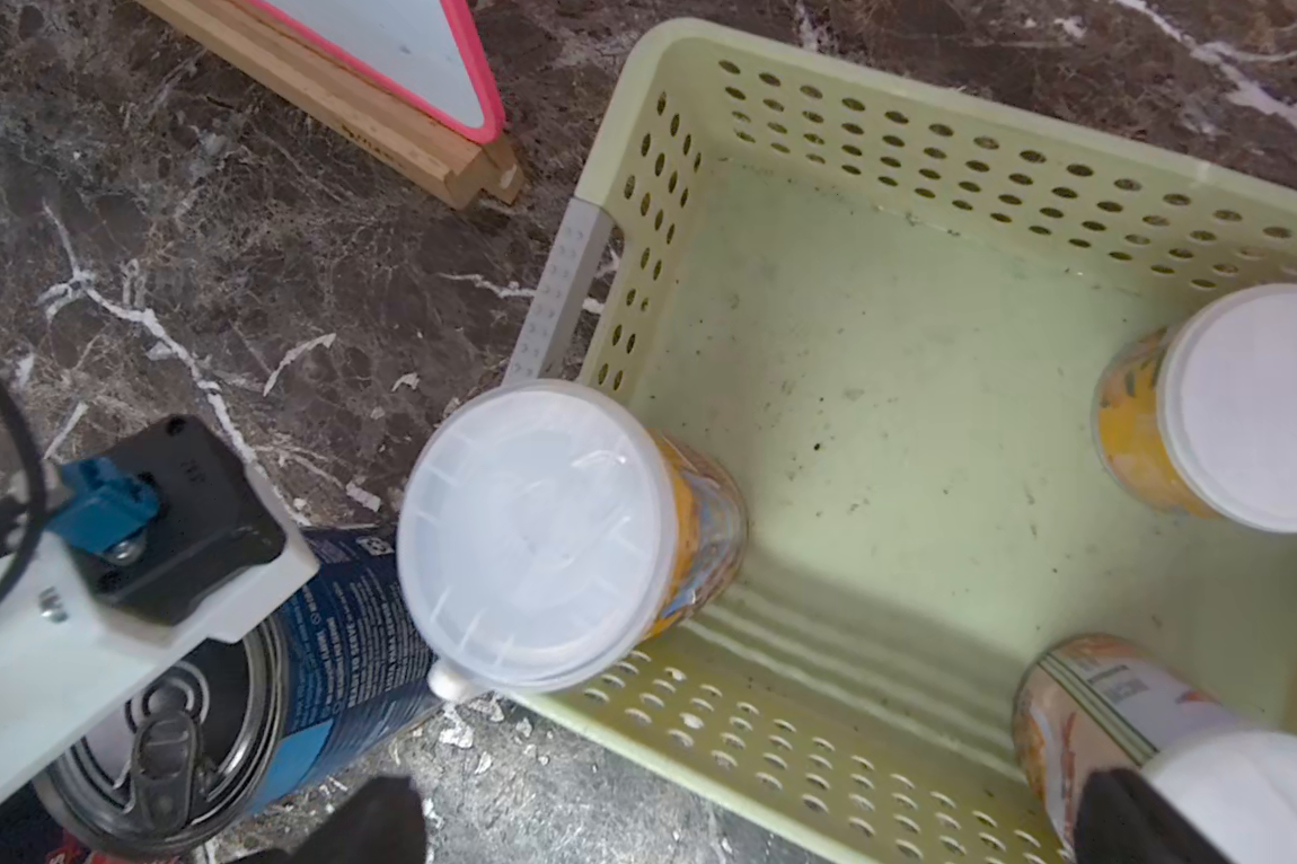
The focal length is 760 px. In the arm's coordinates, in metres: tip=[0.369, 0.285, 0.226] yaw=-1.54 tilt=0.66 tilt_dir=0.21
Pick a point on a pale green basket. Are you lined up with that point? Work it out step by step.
Pale green basket: pixel (894, 253)
Going straight down, the gripper lands at: (817, 629)
Offset right in the picture: about 0.033 m
Offset up in the picture: about 0.141 m
Picture right, in the arm's axes = (cos(yaw), sin(yaw)) = (cos(-1.54), sin(-1.54)) = (0.031, -1.000)
Picture up, in the arm's axes = (-sin(yaw), cos(yaw)) = (1.000, 0.031)
Move = offset right * picture right + offset up * picture up = 0.033 * (0.031, -1.000) + 0.141 * (1.000, 0.031) = (0.142, -0.029) m
Target = tip + move = (0.369, 0.285) + (0.142, -0.029) = (0.511, 0.256) m
Length of the move = sqrt(0.142^2 + (-0.029)^2) = 0.145 m
Lined up (within 0.02 m)? 0.145 >= 0.02, so no
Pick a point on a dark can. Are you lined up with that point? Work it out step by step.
Dark can: pixel (270, 708)
Going straight down, the gripper lands at: (817, 629)
Offset right in the picture: about -0.150 m
Offset up in the picture: about -0.012 m
Picture right, in the arm's axes = (cos(yaw), sin(yaw)) = (cos(-1.54), sin(-1.54)) = (0.031, -1.000)
Picture up, in the arm's axes = (-sin(yaw), cos(yaw)) = (1.000, 0.031)
Move = offset right * picture right + offset up * picture up = -0.150 * (0.031, -1.000) + (-0.012) * (1.000, 0.031) = (-0.017, 0.150) m
Target = tip + move = (0.369, 0.285) + (-0.017, 0.150) = (0.352, 0.435) m
Length of the move = sqrt((-0.017)^2 + 0.150^2) = 0.151 m
Lined up (within 0.02 m)? 0.151 >= 0.02, so no
